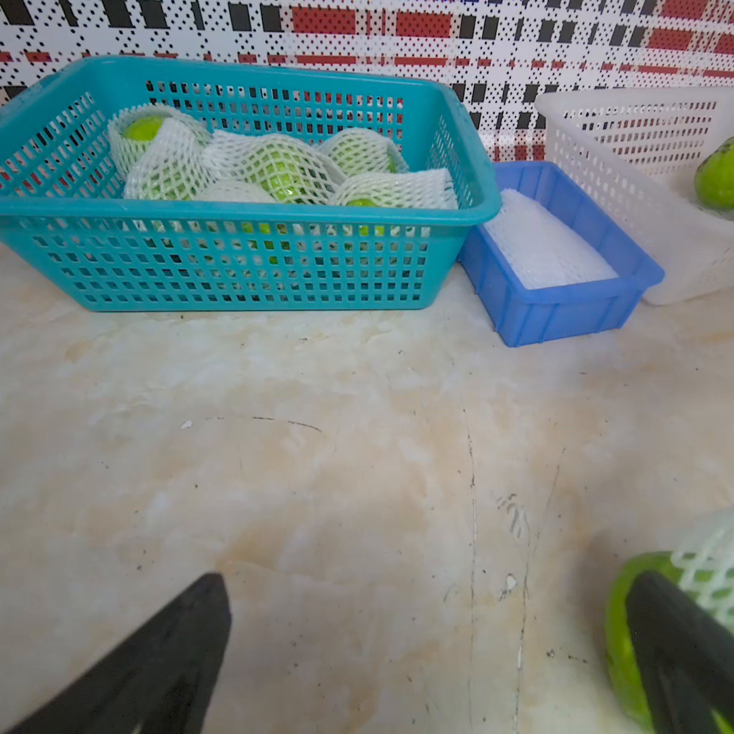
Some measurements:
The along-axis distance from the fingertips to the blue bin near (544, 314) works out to 24.0 cm.
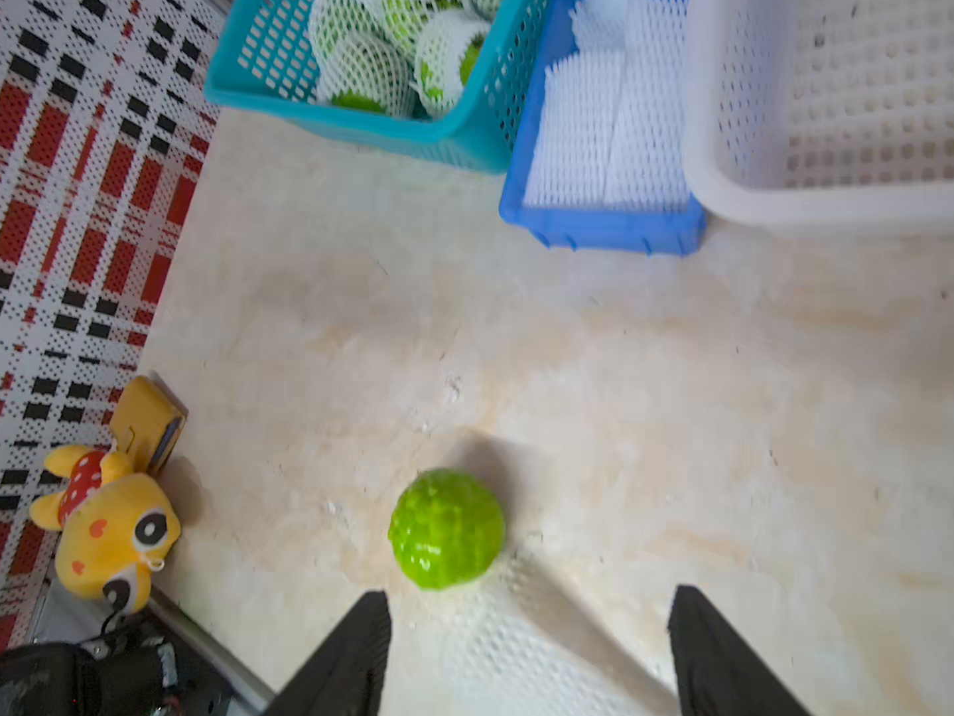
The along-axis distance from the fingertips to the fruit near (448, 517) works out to 14.9 cm.
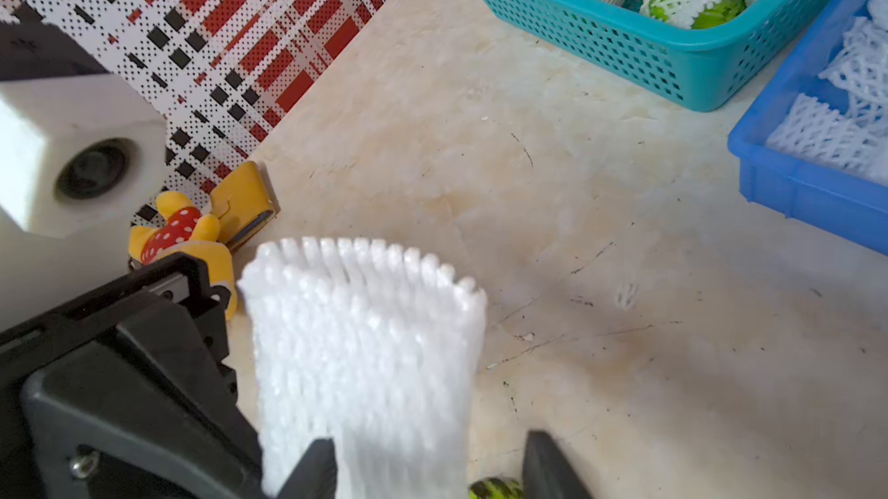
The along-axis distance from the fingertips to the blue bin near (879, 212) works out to 14.1 cm.
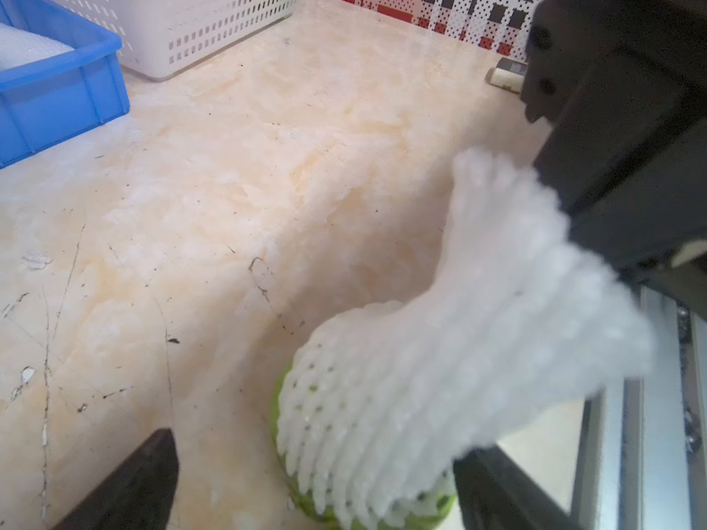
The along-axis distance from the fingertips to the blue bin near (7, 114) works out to 19.9 cm.
